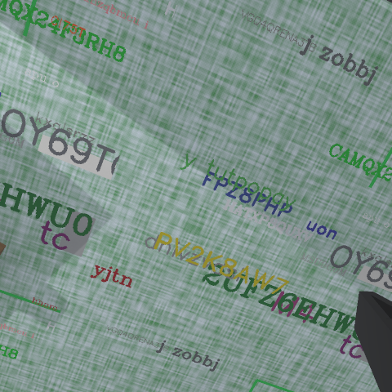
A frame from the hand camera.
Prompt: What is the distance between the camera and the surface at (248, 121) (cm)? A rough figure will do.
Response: about 36 cm

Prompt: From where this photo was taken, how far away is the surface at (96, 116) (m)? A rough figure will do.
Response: about 0.36 m

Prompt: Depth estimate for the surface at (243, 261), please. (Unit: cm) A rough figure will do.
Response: about 40 cm

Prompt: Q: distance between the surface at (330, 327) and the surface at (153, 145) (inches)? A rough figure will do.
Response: about 10 in

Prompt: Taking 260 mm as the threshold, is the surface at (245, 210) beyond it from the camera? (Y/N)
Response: Y

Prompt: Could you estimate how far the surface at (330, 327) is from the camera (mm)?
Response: about 425 mm

